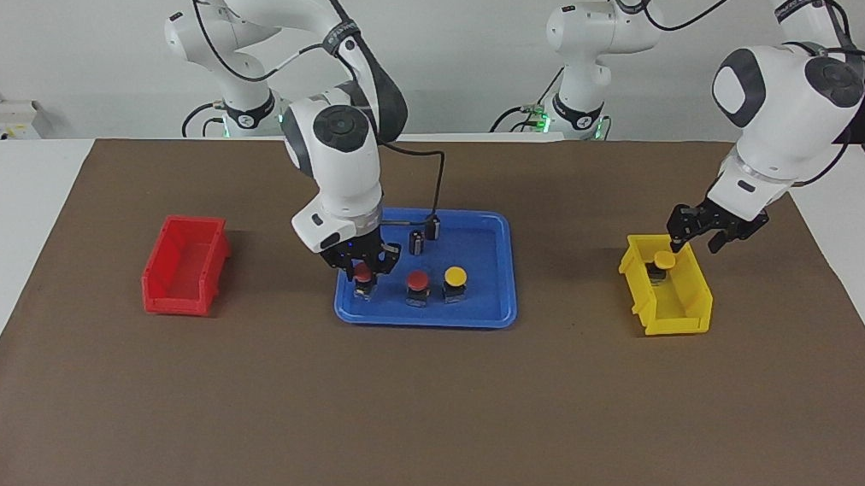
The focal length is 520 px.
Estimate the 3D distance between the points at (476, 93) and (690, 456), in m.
1.42
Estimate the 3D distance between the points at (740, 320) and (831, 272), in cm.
24.8
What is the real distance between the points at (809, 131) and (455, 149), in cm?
73.1
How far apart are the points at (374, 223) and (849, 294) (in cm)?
95.6
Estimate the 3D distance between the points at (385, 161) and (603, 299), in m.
0.56
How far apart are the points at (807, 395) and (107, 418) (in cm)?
118.3
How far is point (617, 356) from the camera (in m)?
0.94
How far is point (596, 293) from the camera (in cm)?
101.2
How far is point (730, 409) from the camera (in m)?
0.89
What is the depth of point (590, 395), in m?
0.90
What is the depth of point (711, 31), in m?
1.74
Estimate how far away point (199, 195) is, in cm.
113.5
